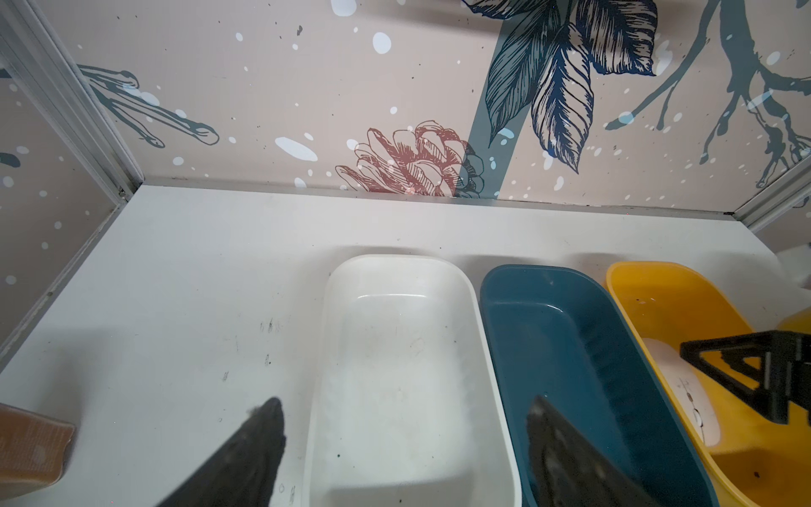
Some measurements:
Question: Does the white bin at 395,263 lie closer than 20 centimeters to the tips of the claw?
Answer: No.

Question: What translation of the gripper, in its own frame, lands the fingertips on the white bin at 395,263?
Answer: 0.9 centimeters left / 8.1 centimeters down / 23.3 centimeters forward.

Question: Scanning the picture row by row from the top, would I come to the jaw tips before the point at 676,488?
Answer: Yes.

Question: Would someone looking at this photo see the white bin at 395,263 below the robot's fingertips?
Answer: No.

